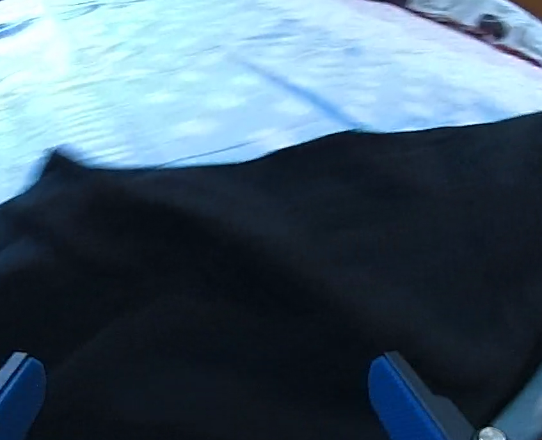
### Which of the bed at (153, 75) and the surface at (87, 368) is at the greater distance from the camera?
bed at (153, 75)

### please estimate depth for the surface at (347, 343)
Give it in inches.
6.4

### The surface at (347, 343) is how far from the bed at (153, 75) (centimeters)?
32.1

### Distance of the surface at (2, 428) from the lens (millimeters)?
64

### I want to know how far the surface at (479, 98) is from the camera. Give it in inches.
15.8

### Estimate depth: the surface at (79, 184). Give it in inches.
7.3

